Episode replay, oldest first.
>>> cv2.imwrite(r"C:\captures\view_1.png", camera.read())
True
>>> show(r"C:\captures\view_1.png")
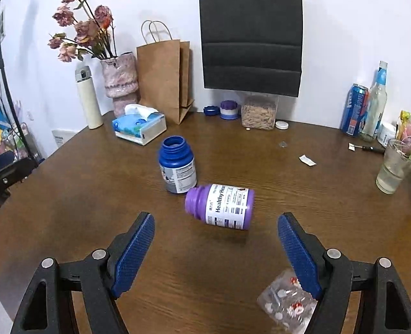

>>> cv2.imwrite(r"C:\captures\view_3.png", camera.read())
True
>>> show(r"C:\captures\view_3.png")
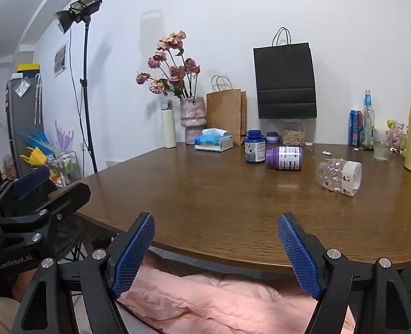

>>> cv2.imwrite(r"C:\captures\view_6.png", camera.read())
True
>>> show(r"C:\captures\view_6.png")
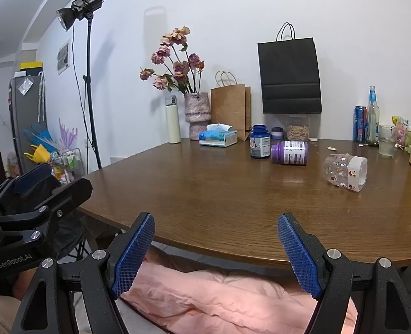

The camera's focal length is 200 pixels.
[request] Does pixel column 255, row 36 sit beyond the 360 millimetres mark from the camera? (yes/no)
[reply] Yes
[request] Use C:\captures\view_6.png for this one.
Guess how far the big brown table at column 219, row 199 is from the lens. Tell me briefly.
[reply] Somewhere near 364 millimetres.
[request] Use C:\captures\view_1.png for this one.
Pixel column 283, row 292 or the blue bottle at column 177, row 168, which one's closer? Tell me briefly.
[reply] Closer: pixel column 283, row 292
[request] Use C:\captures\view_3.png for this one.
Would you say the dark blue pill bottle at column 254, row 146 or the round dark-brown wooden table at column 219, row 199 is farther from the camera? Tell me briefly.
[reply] The more distant is the dark blue pill bottle.
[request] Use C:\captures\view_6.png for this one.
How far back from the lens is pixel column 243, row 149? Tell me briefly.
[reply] Close to 723 millimetres.
